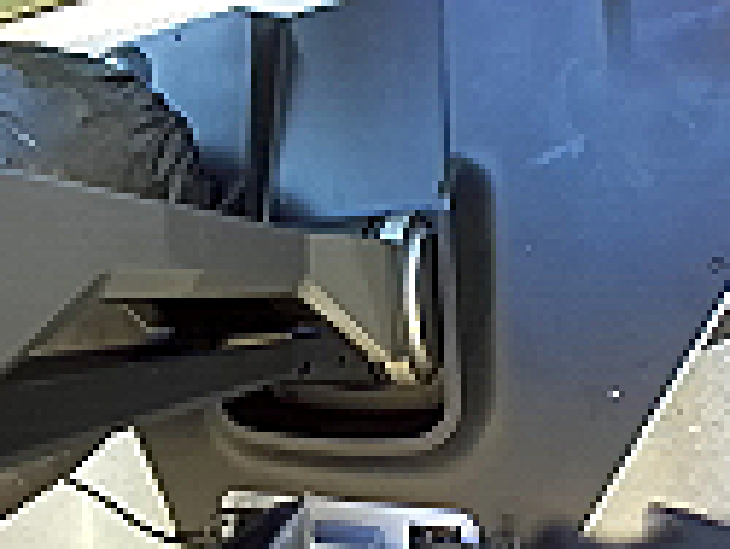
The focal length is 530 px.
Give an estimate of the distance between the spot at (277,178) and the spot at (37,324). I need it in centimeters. Approx. 38.5 cm.
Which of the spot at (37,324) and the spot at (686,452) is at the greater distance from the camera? The spot at (686,452).
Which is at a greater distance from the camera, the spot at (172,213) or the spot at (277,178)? The spot at (277,178).
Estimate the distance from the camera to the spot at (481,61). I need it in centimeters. Approx. 41.1 cm.
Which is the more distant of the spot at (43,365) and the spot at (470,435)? The spot at (470,435).
